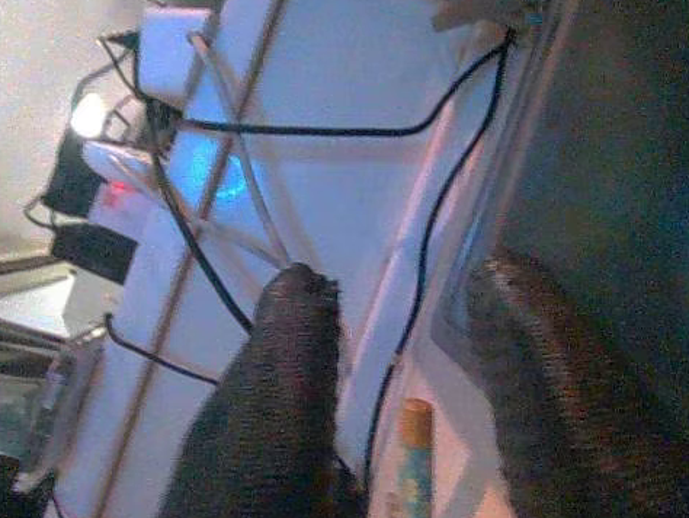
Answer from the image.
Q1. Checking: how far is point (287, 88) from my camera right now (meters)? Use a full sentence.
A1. The depth of point (287, 88) is 0.474m.

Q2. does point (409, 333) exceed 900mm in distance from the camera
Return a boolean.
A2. False

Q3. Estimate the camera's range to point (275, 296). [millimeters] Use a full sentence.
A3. Looking through the camera, point (275, 296) is about 90mm away.

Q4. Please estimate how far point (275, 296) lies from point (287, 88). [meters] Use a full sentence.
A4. As the crow flies, point (275, 296) to point (287, 88) is 0.411m.

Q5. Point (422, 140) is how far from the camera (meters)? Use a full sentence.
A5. The depth of point (422, 140) is 0.499m.

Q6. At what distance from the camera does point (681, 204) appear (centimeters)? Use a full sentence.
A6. The estimated depth of point (681, 204) from the camera is 41.1cm.

